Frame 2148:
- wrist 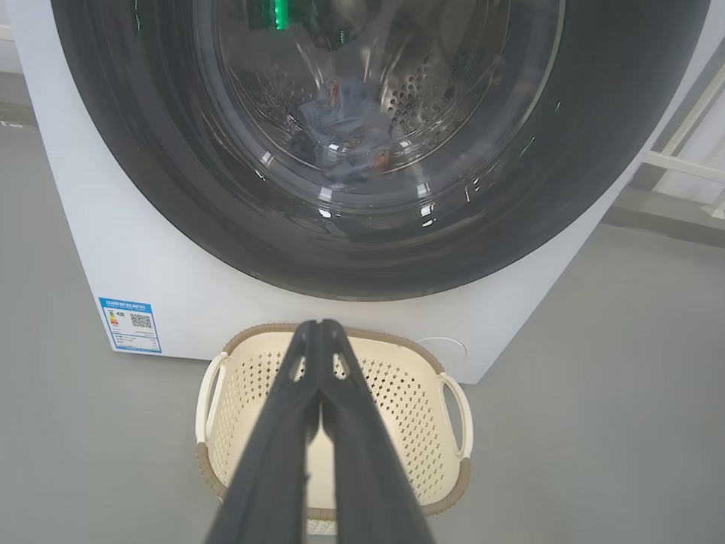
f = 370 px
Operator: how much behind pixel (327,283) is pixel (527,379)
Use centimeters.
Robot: 25.9 cm
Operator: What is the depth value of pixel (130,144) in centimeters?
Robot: 28.3 cm
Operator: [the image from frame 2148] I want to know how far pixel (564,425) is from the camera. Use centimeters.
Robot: 59.2 cm
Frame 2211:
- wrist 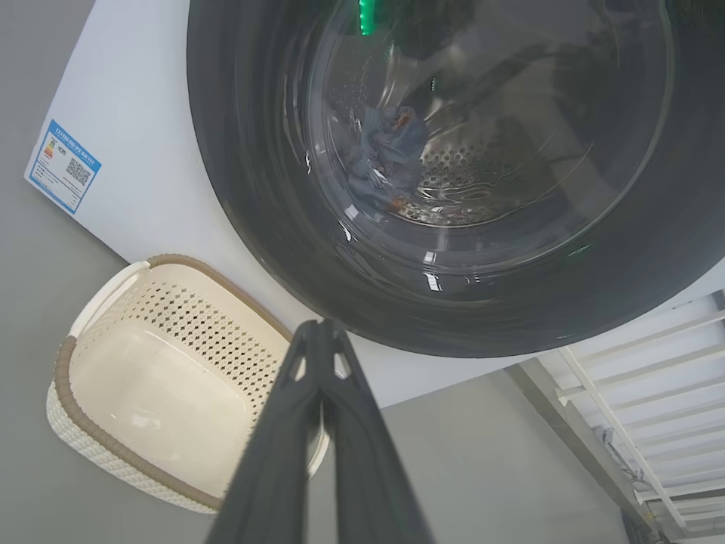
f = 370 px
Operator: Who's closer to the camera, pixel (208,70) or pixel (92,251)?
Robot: pixel (208,70)
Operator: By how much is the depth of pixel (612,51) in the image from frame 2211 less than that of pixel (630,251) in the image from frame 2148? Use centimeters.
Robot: 82.1 cm
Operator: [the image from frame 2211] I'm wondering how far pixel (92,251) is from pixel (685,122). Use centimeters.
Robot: 63.4 cm
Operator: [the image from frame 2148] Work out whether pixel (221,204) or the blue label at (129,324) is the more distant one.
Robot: the blue label at (129,324)
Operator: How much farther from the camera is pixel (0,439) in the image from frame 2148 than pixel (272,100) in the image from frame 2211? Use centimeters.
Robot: 10.3 cm
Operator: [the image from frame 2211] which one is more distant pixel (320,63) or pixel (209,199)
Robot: pixel (209,199)
